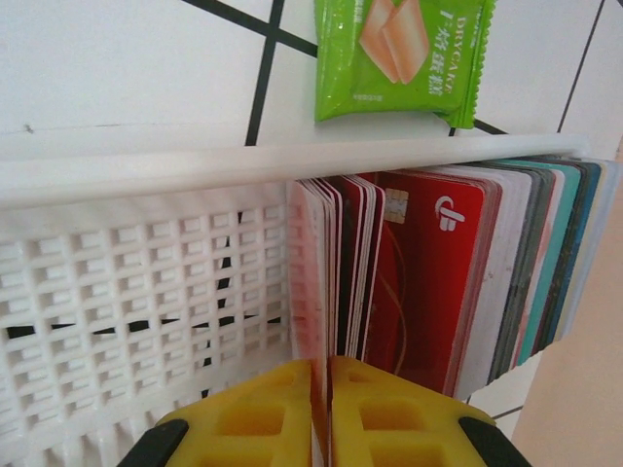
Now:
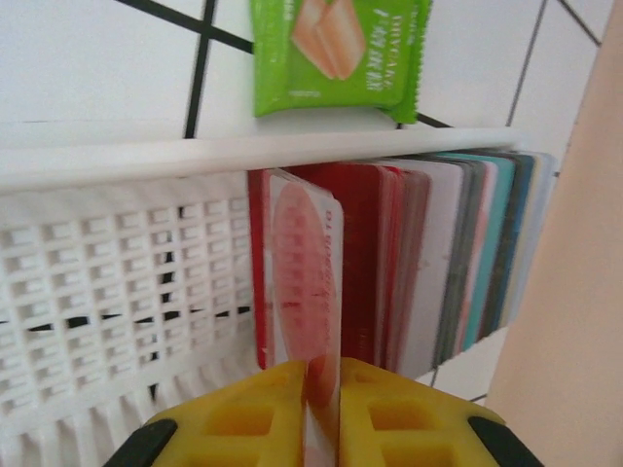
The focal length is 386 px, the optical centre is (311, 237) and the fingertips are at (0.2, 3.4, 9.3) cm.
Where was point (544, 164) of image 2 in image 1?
[610, 173]
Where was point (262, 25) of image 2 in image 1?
[327, 28]
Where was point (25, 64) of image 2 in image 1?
[103, 68]
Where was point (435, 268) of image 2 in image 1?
[498, 279]
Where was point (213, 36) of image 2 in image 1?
[279, 39]
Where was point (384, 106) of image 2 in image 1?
[443, 111]
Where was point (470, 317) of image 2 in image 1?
[528, 330]
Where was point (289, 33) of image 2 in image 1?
[357, 36]
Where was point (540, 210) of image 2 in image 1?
[601, 220]
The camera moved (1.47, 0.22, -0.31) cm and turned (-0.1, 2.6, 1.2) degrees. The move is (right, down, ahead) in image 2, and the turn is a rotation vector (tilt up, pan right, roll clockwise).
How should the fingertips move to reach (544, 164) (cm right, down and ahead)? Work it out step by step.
Match in image 1: (610, 173)
Lens distortion: small
With the camera's turn undone = (610, 173) rotated by (0.1, -2.6, -1.2) degrees = (582, 169)
Disparity in x = 582 - 544 = 38 px
Pixels from centre = 582 - 311 = 271 px
Depth = (focal length · move right - pixels from centre · move ahead) / disparity = (386 · 1.47 - 271 · (-0.31)) / 38 = (567.42 - (-84.01)) / 38 = 651.43 / 38 = 17.1 cm
Right of the camera ≈ 10.5 cm
Down from the camera ≈ -3.3 cm
Offset = (right, down, depth) - fingertips = (10.5, -3.3, 17.1) - (0.2, 3.4, 9.3) = (10.3, -6.7, 7.8) cm
Would the fingertips close on that exact spot? no
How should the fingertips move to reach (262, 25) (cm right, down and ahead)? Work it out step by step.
Match in image 1: (327, 28)
Lens distortion: small
With the camera's turn undone = (327, 28) rotated by (0.1, -2.6, -1.2) degrees = (305, 27)
Disparity in x = 305 - 262 = 43 px
Pixels from centre = 305 - 311 = -6 px
Depth = (focal length · move right - pixels from centre · move ahead) / disparity = (386 · 1.47 - (-6) · (-0.31)) / 43 = (567.42 - 1.86) / 43 = 565.56 / 43 = 13.2 cm
Right of the camera = (x - centre x) · depth / focal length = (262 - 311) · 13.2 / 386 = -1.7 cm
Down from the camera = (y - centre y) · depth / focal length = (25 - 237) · 13.2 / 386 = -7.2 cm
Offset = (right, down, depth) - fingertips = (-1.7, -7.2, 13.2) - (0.2, 3.4, 9.3) = (-1.9, -10.6, 3.9) cm
Would the fingertips close on that exact spot? no
